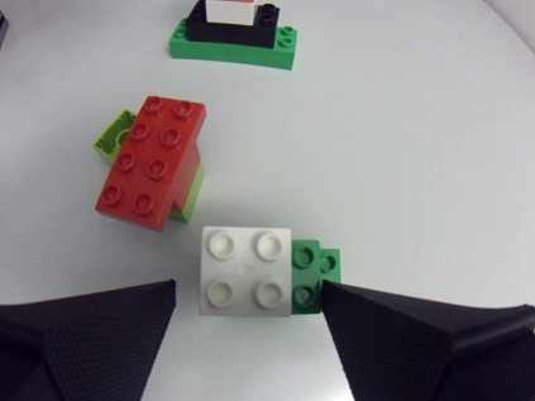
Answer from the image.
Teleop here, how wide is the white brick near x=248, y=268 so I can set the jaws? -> 3.2cm
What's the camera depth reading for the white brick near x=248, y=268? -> 9.9cm
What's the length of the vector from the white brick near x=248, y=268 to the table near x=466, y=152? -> 21.2cm
